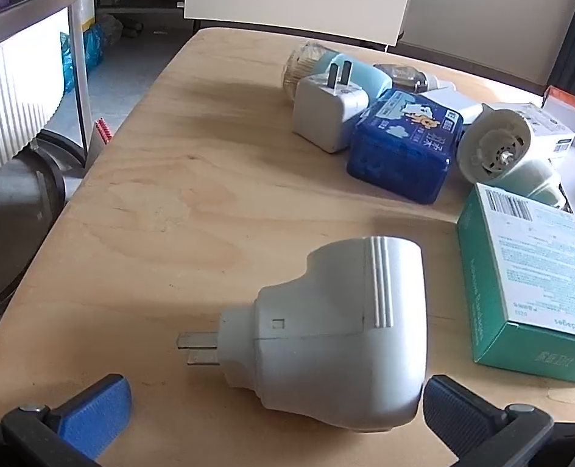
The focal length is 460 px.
Q1. Depth order question: does the spot at (x=278, y=51) come after the spot at (x=356, y=102) going away from the camera?
A1. Yes

Q2. How far off is the spot at (x=0, y=102) from whoever took this picture? No need to be exact. Use a full sentence.
A2. The camera sees the spot at (x=0, y=102) at a depth of 40 cm.

Q3. depth of the spot at (x=51, y=256)
No need to be exact. Use a full sentence.
A3. The range from the camera to the spot at (x=51, y=256) is 17 cm.

Q4. Which of the spot at (x=480, y=207) and the spot at (x=170, y=454) is the camera farther from? Use a full sentence.
A4. Of the spot at (x=480, y=207) and the spot at (x=170, y=454), the camera is farther from the spot at (x=480, y=207).

Q5. How far off is the spot at (x=242, y=248) from whoever took this picture? No need to be exact. Use a full sentence.
A5. The spot at (x=242, y=248) is at a depth of 19 cm.

Q6. What's the as-the-crow-flies distance from the spot at (x=278, y=51) to the spot at (x=480, y=207)? No need to be exact. Use a full sentence.
A6. Measured point to point, the spot at (x=278, y=51) and the spot at (x=480, y=207) are 26 cm apart.

Q7. What's the spatial distance between the spot at (x=0, y=102) and the spot at (x=356, y=102)? No need to be exact. Use a full sentence.
A7. A straight line from the spot at (x=0, y=102) to the spot at (x=356, y=102) would be 38 cm long.

